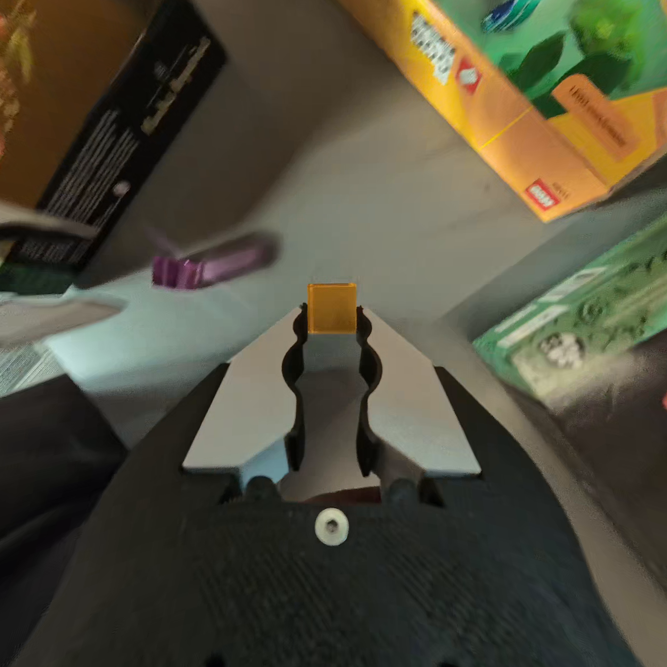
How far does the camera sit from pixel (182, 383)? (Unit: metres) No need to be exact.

approx. 0.26 metres

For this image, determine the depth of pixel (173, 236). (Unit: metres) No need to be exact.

approx. 0.25 metres

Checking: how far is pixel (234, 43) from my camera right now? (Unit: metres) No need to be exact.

approx. 0.22 metres

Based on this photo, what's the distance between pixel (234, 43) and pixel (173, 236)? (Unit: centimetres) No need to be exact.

approx. 16 centimetres

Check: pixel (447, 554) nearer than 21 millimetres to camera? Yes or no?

no

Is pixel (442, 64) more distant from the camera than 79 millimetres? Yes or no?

yes

